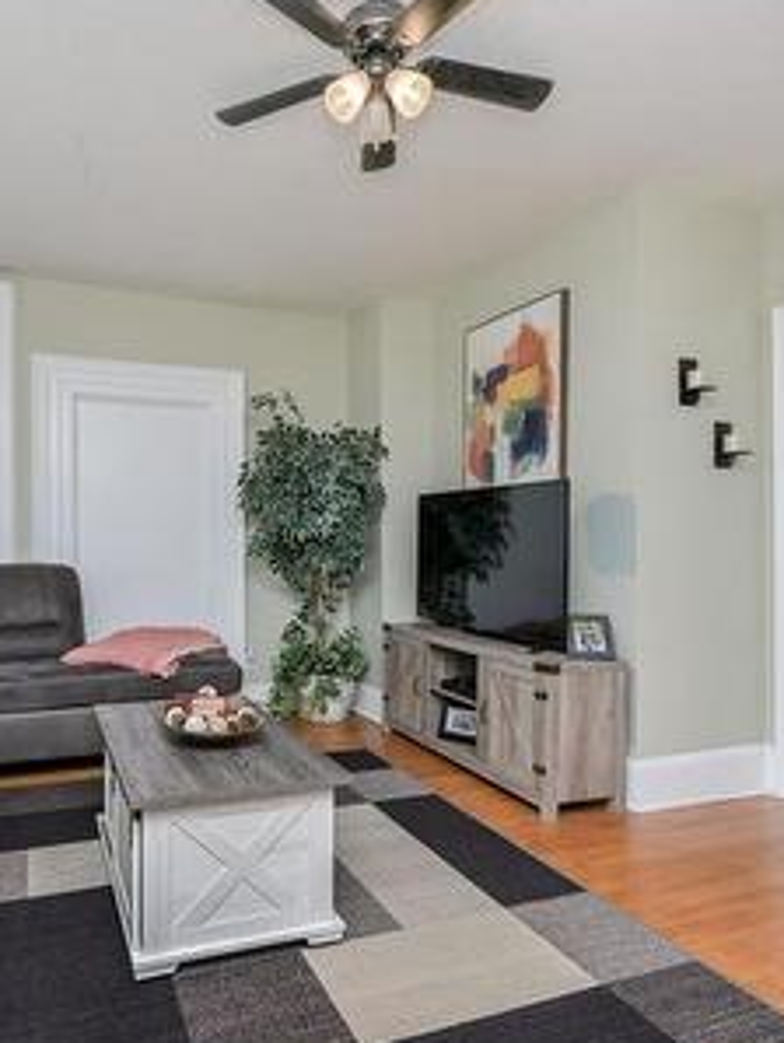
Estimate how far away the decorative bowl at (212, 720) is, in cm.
217.4
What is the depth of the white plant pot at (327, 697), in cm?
447.3
